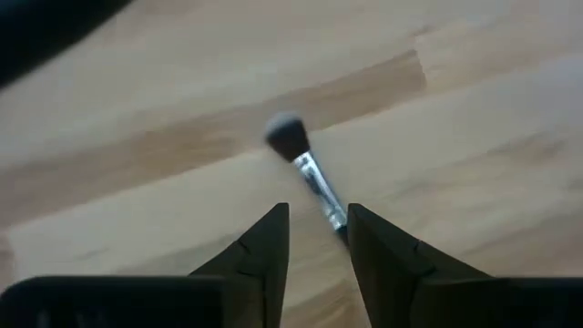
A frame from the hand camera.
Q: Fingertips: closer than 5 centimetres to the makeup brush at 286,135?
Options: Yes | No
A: No
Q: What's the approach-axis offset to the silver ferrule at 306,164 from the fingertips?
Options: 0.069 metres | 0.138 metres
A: 0.069 metres
